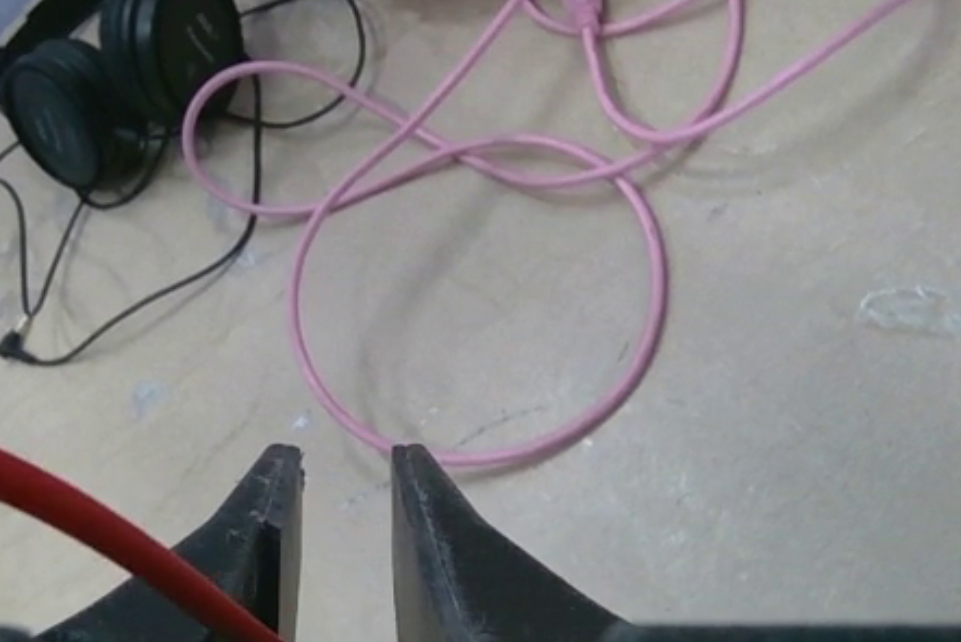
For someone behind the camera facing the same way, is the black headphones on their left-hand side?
yes
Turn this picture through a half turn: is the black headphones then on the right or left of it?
right
